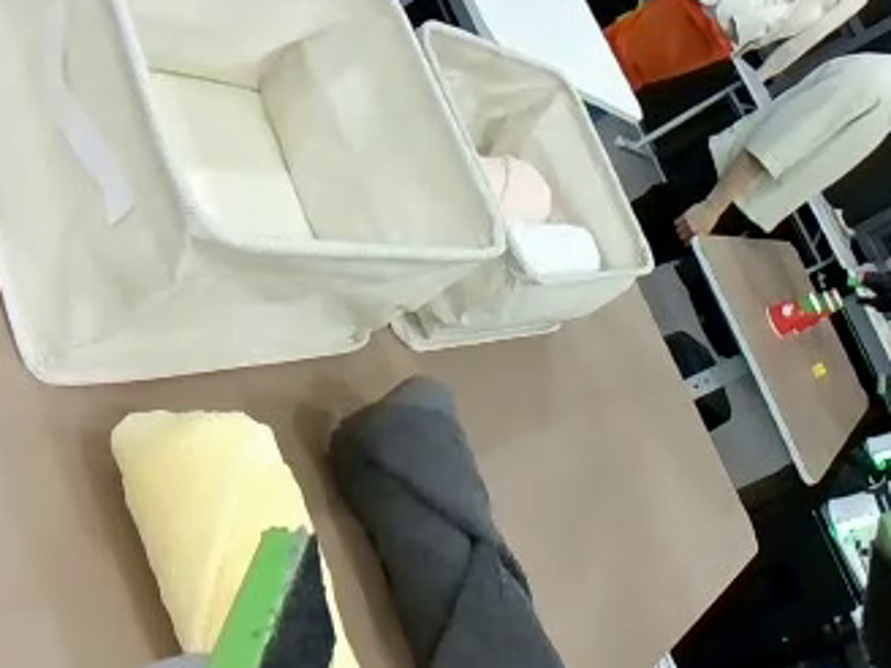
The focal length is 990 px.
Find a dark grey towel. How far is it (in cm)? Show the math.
Pixel: (438, 558)
Endpoints: (389, 591), (504, 542)
Size in pixels = √((504 - 389)² + (591 - 542)²) = 125 px
Physical size ≈ 7.1 cm
Depth = focal length × physical size / size in pixels = 990 × 7.1 / 125 = 56.2 cm
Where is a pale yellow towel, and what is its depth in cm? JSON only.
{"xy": [194, 517], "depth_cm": 39.3}
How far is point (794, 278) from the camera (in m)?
2.675
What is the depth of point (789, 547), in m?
2.029
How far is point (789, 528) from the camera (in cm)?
203.2
